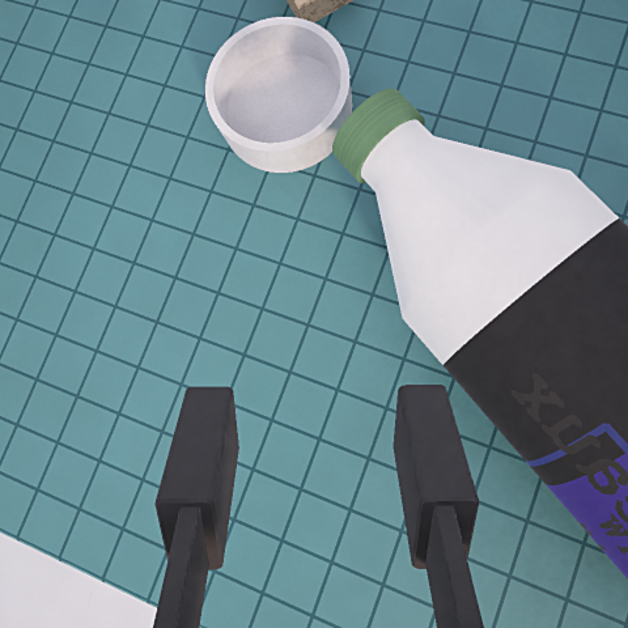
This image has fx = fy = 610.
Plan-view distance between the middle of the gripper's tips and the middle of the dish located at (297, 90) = 13.1 centimetres
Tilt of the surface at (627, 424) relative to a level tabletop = 23°
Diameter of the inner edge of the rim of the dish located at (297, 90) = 5.0 centimetres
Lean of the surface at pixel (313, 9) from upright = 1°
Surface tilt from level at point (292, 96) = 0°
